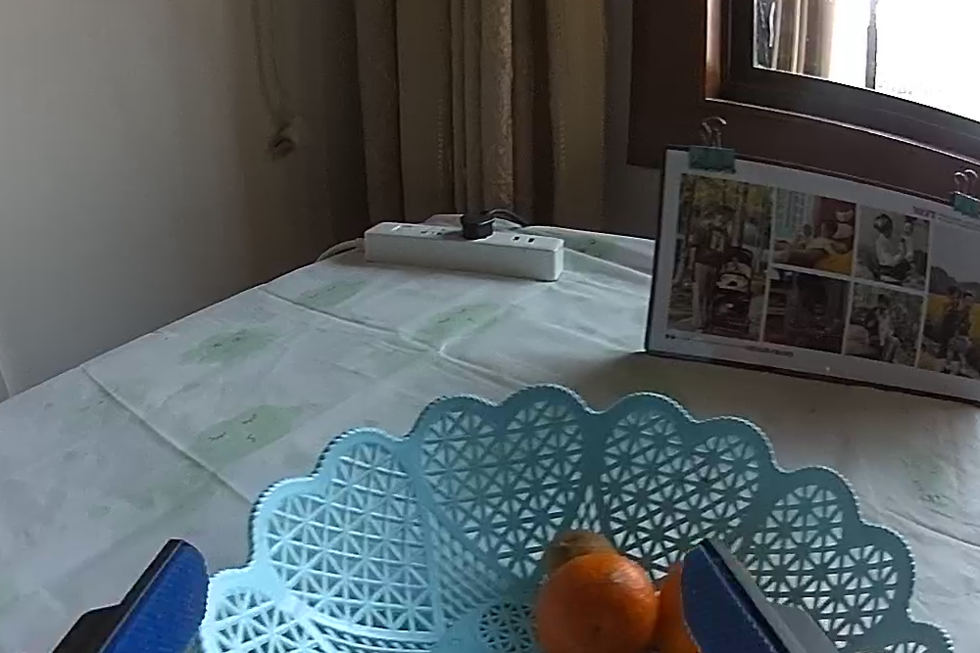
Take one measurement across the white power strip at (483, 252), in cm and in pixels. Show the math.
True size ≈ 19.4 cm
Opposite edges: (362, 241), (563, 260)
Size in pixels = √((563 − 362)² + (260 − 241)²) = 202 px
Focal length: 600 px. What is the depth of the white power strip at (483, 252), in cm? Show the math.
Depth = focal length × true size / size in pixels = 600 × 19.4 / 202 = 57.6 cm
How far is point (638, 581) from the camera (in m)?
0.17
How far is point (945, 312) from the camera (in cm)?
32.4
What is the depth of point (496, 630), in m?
0.20
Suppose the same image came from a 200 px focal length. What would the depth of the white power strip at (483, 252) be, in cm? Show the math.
Depth = focal length × true size / size in pixels = 200 × 19.4 / 202 = 19.2 cm
